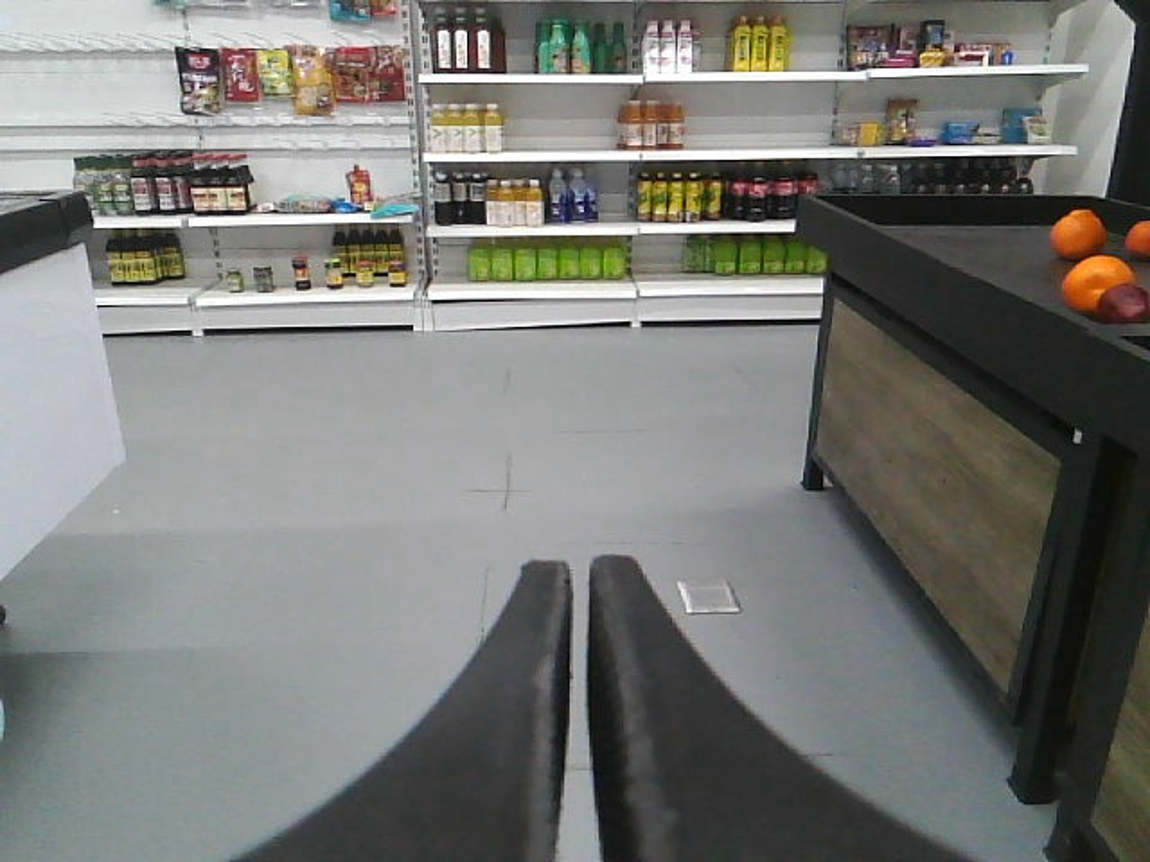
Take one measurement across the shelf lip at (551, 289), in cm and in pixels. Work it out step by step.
Real span: about 87.6 cm
Edge pixels: (428, 291), (635, 289)
Span in pixels = sqrt((635 - 428)^2 + (291 - 289)^2) = 207 px
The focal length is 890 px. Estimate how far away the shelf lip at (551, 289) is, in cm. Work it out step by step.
Distance from the camera = focal length * real span / span in pixels = 890 * 87.6 / 207 = 376.6 cm
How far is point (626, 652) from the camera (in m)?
0.09
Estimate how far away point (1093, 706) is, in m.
1.10
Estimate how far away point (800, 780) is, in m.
0.07
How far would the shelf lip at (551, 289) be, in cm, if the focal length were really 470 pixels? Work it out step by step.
Distance from the camera = focal length * real span / span in pixels = 470 * 87.6 / 207 = 198.9 cm
